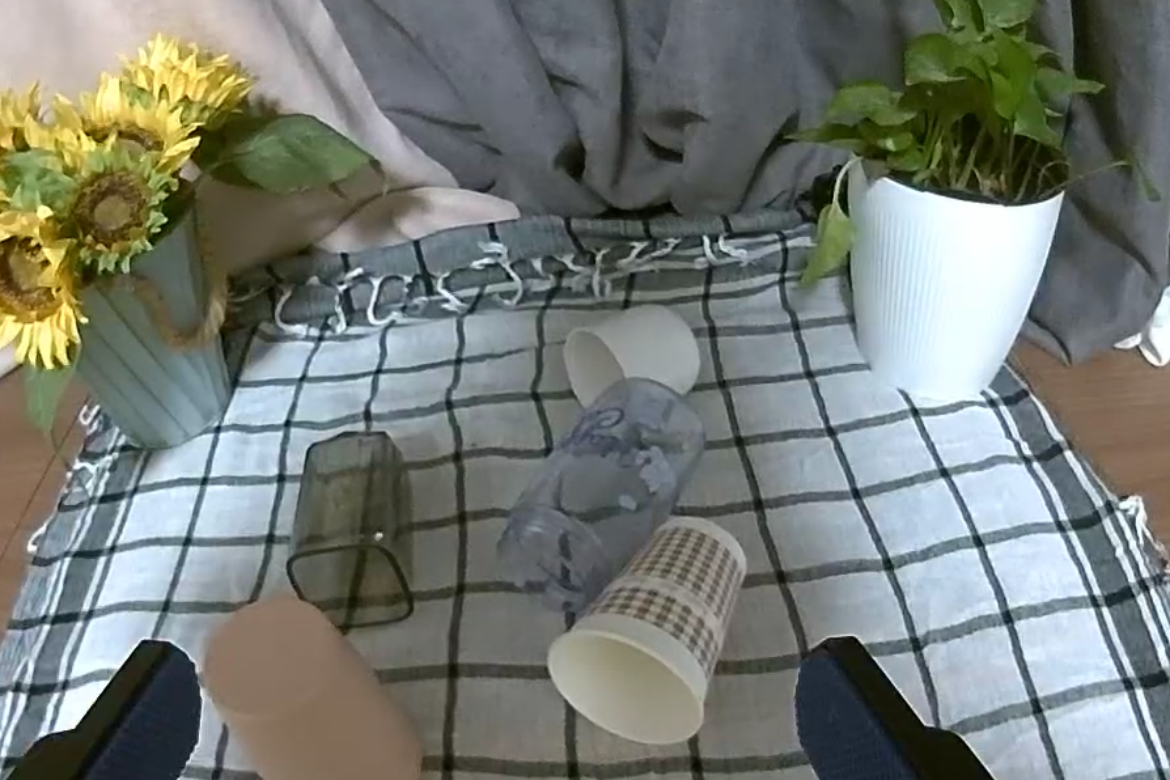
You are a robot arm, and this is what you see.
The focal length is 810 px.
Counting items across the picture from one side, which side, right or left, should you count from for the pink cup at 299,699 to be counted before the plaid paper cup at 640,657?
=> left
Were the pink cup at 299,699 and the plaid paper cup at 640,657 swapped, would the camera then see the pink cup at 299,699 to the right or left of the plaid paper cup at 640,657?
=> right
